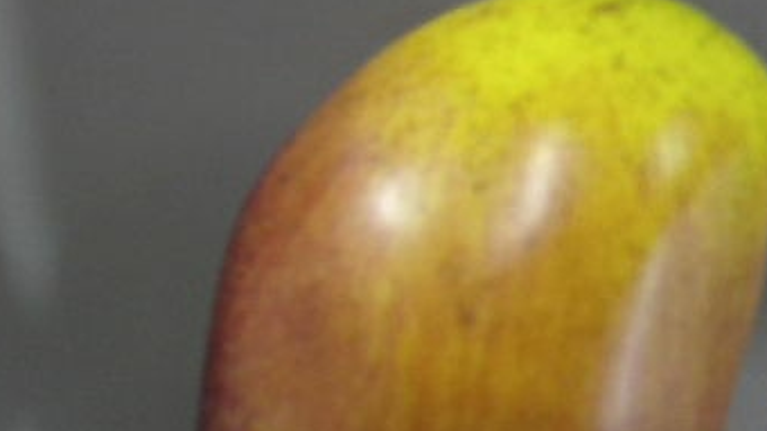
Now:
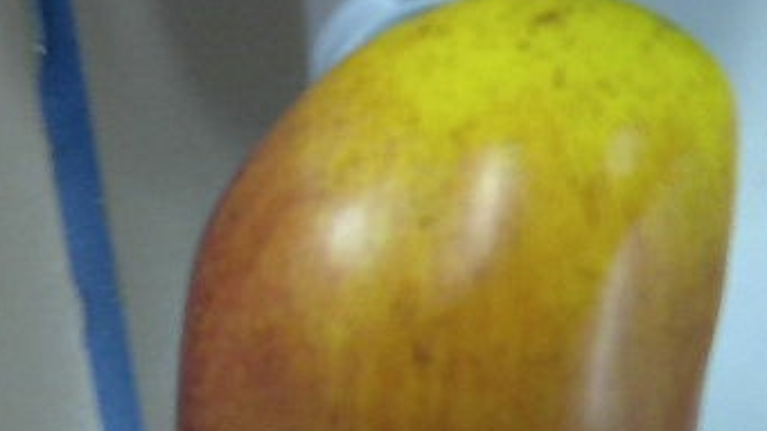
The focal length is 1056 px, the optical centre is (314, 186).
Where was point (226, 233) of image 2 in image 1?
moved
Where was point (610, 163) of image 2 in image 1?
moved
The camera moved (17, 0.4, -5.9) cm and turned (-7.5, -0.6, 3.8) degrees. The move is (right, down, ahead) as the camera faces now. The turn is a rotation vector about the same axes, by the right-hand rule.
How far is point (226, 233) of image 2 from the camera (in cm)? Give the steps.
Same point in image 1: it moved, so can't triangulate
Depth: about 12.7 cm
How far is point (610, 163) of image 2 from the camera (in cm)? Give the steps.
Same point in image 1: it moved, so can't triangulate
Depth: about 11.4 cm
